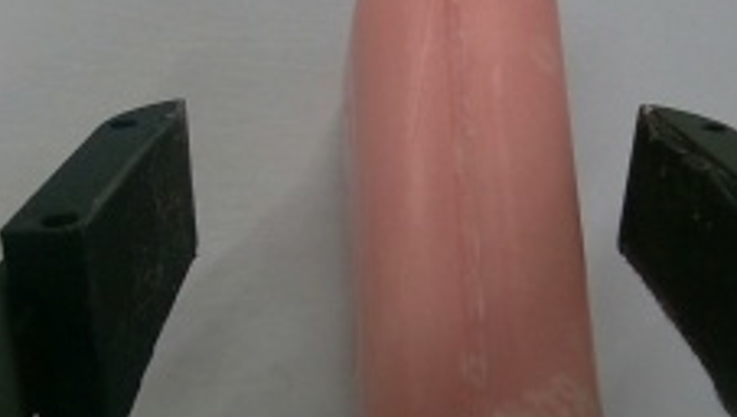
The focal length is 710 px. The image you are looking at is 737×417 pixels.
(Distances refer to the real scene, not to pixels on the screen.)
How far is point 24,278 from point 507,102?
0.06 metres

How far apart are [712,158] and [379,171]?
42 millimetres

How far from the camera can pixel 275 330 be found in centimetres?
13.7

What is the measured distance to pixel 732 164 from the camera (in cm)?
8.7

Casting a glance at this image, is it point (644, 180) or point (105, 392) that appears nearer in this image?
point (105, 392)

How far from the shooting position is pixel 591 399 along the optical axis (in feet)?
0.29

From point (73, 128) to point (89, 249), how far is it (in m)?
0.08

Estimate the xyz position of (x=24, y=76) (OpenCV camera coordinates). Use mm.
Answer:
(-71, -27, 144)

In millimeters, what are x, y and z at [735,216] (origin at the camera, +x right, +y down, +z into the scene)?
(42, 1, 82)

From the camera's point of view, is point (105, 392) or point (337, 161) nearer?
point (105, 392)

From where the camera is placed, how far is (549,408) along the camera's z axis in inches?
3.35

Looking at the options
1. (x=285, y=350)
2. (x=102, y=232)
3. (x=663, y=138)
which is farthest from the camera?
(x=285, y=350)

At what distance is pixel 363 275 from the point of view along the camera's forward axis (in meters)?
0.10

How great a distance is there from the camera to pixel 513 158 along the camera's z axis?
9.2cm

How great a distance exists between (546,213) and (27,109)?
10.8 centimetres

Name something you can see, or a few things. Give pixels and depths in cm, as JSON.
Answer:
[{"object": "pink sausage", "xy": [471, 232], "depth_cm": 8.9}]

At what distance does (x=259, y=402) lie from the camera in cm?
13.4

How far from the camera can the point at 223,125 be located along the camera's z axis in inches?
5.70
